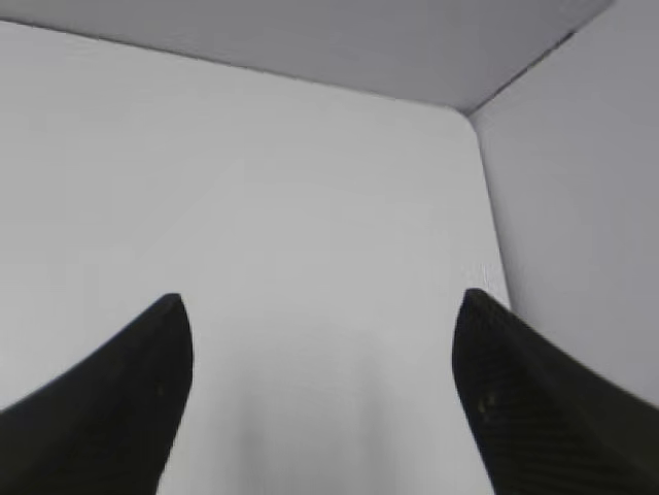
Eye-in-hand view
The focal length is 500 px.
In the depth comparison of pixel (387,466) and pixel (163,348), the closer one is pixel (163,348).
The camera's distance to pixel (79,88) comes out to 32 cm.
The depth of pixel (412,27) is 35 cm.
Relative to the camera, pixel (29,303) sits at a depth of 27 cm.
The depth of pixel (444,455) is 34 cm.
